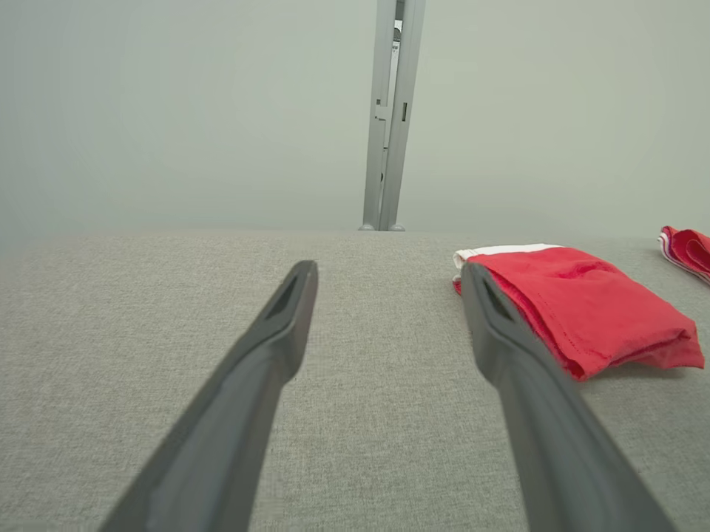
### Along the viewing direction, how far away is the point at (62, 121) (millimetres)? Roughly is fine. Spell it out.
six hundred sixty-eight millimetres

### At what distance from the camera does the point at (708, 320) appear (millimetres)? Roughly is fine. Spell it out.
three hundred forty-five millimetres

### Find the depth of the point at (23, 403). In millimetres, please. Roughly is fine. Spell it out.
two hundred forty millimetres

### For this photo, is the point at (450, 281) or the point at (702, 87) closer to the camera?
the point at (450, 281)

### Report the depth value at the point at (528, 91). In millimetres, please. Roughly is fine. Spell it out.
six hundred ninety-eight millimetres

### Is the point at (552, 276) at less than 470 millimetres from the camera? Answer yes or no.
yes

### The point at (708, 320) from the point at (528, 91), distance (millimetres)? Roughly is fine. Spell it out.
five hundred forty-six millimetres

